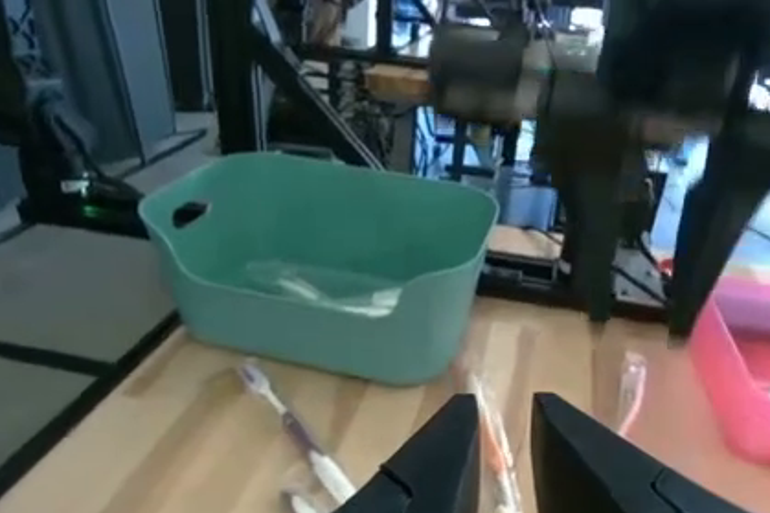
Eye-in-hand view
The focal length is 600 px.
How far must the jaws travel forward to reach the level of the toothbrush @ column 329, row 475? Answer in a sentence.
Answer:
In the gripper's forward direction, the gap from the tips to the toothbrush @ column 329, row 475 measures 0.246 m.
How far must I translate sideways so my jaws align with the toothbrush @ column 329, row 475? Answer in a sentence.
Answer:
Laterally, the toothbrush @ column 329, row 475 lies away from the gripper tips by 0.099 m left.
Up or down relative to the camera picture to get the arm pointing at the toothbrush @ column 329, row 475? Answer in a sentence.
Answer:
In my own camera frame, to point at the toothbrush @ column 329, row 475 I have to go down.
